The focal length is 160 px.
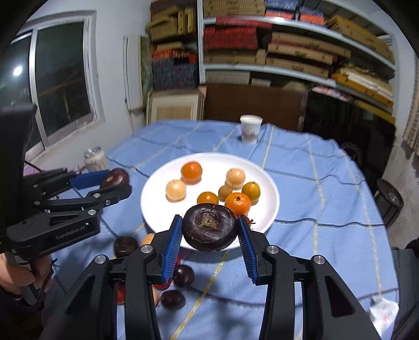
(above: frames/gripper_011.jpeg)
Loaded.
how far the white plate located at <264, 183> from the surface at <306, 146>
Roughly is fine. Around 341 mm.
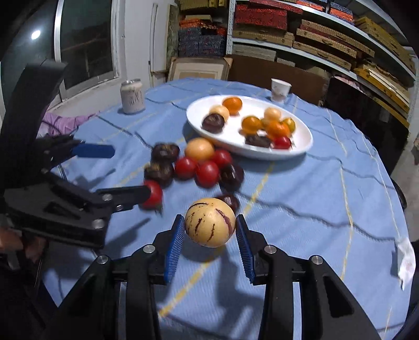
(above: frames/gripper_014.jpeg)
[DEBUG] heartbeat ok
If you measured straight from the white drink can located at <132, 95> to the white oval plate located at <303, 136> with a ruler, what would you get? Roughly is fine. My estimate is 412 mm.
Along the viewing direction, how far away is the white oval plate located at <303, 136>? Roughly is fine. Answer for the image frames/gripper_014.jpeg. The white oval plate located at <303, 136> sits about 280 mm away.
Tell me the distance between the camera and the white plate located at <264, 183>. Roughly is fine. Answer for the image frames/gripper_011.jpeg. 318 mm from the camera.
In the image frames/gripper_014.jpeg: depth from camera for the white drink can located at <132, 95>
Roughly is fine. Looks like 338 mm.
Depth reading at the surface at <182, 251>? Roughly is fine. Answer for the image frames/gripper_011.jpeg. The camera is 231 mm from the surface at <182, 251>.
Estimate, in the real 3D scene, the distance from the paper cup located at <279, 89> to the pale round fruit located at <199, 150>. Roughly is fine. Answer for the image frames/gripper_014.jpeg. ~440 mm
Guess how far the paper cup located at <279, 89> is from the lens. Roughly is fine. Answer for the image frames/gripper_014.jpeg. The depth is 459 mm.
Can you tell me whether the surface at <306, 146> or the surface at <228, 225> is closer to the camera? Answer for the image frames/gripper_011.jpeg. Closer: the surface at <228, 225>
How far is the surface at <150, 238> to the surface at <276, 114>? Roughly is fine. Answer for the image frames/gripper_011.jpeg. Roughly 1298 mm.
